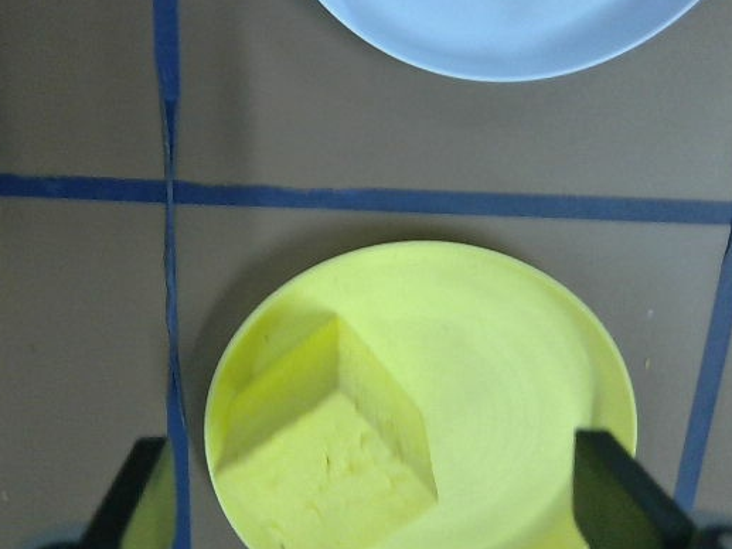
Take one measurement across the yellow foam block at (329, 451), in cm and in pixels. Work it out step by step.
Actual span ≈ 8.9 cm
Endpoints: (246, 513), (405, 395)
Span in the image = √((405 − 246)² + (513 − 395)²) = 198 px
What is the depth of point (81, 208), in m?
0.300
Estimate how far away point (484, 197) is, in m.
0.293
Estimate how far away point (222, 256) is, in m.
0.304
